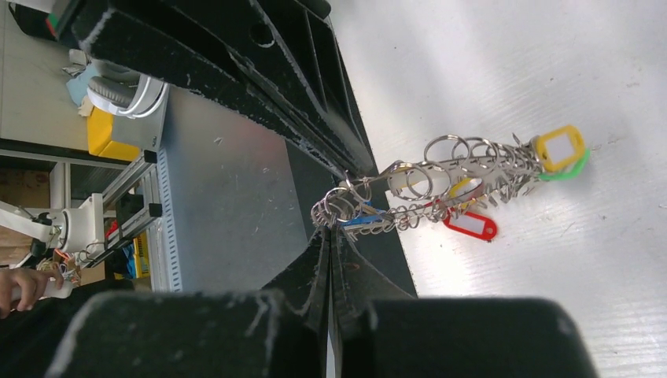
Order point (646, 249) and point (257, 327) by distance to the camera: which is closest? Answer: Point (257, 327).
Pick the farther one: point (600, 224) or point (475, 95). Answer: Point (475, 95).
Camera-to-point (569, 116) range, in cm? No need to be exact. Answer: 28 centimetres.
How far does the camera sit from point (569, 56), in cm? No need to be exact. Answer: 28 centimetres.
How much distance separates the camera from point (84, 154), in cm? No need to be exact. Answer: 231 centimetres.
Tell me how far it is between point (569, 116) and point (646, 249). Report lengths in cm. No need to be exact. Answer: 11 centimetres.
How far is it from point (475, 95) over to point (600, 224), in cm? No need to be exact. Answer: 15 centimetres.
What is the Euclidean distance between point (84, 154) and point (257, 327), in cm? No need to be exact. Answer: 287 centimetres.
